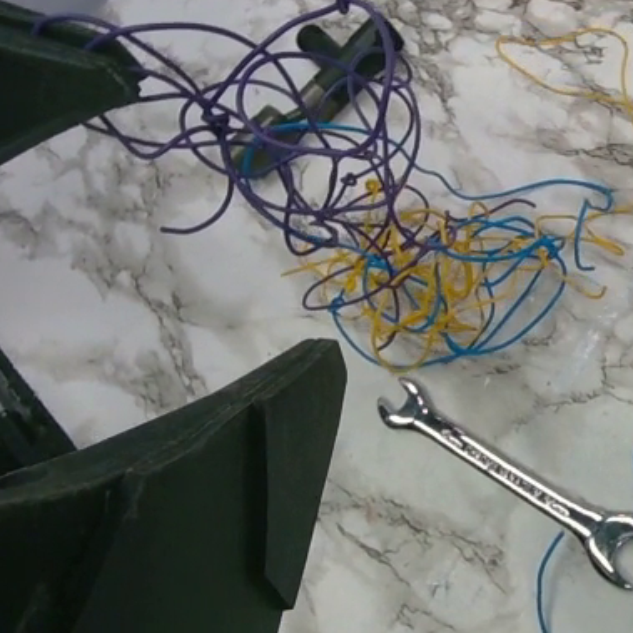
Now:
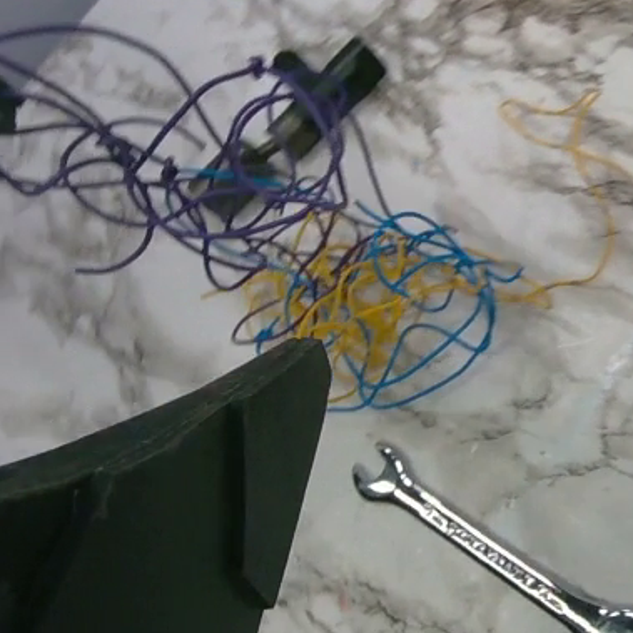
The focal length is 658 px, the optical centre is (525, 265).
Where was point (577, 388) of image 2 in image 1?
[579, 327]
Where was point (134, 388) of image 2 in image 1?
[173, 336]
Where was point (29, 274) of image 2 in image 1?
[69, 234]
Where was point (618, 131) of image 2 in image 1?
[618, 98]
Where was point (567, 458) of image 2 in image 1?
[570, 388]
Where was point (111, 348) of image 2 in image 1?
[150, 300]
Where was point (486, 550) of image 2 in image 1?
[498, 468]
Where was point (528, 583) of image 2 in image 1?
[535, 496]
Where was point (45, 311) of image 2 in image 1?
[86, 268]
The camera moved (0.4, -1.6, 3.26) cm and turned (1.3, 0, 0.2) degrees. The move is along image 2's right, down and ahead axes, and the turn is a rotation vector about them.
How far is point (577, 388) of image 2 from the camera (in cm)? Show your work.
Same point in image 1: (579, 327)
Lens distortion: small
Without the rotation = (579, 327) rotated by (-1.3, 0, -0.2) degrees = (579, 342)
Parallax in y = 342 - 388 = -46 px
Pixels from centre = 342 - 265 = 77 px
Depth = (focal length × move down - pixels from centre × move ahead) / parallax = (658 × (-1.6) - 77 × 3.26) / (-46) = (-1052.8 - 251.02) / (-46) = -1303.82 / (-46) = 28.3 cm
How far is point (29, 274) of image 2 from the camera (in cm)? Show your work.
Same point in image 1: (69, 234)
Lens distortion: too large to triangulate
Estimated depth ≈ 42.1 cm
